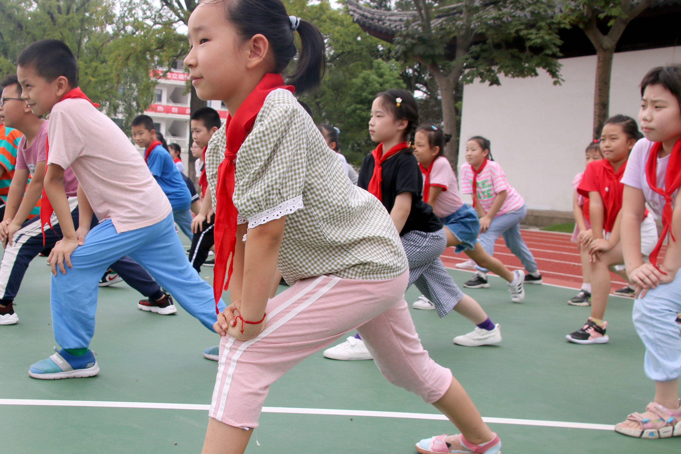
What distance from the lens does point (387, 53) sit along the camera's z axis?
20211mm

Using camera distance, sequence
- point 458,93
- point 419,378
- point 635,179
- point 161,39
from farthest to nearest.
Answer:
point 458,93 > point 161,39 > point 635,179 > point 419,378

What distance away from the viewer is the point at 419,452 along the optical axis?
2697 mm

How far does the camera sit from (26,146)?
4189 millimetres

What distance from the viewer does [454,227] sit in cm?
537

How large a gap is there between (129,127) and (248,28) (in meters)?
40.4

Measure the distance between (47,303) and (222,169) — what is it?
12.6ft

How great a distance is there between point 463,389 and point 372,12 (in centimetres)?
1734

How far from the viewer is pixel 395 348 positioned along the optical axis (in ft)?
7.59

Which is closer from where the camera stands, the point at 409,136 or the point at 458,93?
the point at 409,136

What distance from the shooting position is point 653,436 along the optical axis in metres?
3.05

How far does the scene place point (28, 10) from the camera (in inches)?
1054

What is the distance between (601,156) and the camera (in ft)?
22.6

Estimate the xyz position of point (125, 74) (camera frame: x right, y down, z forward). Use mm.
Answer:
(-7724, -5499, 25750)

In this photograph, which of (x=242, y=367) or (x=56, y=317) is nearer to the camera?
(x=242, y=367)

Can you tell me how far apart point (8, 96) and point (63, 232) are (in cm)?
133

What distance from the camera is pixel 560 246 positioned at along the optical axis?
1267cm

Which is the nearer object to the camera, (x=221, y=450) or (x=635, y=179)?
(x=221, y=450)

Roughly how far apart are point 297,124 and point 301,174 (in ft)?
0.42

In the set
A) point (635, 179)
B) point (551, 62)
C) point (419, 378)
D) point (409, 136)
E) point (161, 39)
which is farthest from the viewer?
point (161, 39)

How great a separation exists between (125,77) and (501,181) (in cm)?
2206

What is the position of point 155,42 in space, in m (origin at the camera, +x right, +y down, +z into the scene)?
(-5.50, -5.47, 21.34)

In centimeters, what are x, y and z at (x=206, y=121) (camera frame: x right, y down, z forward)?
(-110, -87, 593)
